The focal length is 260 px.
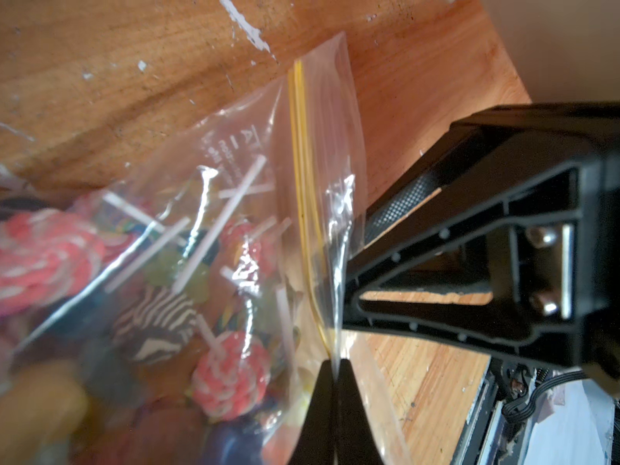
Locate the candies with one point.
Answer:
(32, 258)

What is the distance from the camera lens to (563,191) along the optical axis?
0.065 m

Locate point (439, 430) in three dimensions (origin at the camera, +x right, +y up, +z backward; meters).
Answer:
(0.095, -0.135, -0.186)

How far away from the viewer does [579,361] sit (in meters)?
0.077

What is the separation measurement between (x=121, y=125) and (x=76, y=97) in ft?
0.042

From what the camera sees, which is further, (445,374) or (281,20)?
(445,374)

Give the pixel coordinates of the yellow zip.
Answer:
(302, 169)

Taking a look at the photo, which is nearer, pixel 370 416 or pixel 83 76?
pixel 83 76

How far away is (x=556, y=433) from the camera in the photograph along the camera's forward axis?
29.1cm

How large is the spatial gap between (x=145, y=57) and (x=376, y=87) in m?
0.126

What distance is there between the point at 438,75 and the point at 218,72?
18.2 centimetres

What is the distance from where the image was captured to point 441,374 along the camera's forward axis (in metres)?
0.190

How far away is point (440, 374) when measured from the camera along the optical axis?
0.190m

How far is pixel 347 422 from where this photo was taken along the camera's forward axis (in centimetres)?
6.7

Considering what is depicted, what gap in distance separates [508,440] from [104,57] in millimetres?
379

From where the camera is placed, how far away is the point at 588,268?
0.222 feet

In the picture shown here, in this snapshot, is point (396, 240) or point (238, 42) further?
point (238, 42)

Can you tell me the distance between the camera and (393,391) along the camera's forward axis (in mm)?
164

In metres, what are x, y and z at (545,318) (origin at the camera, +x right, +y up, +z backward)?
(0.075, -0.026, -0.077)
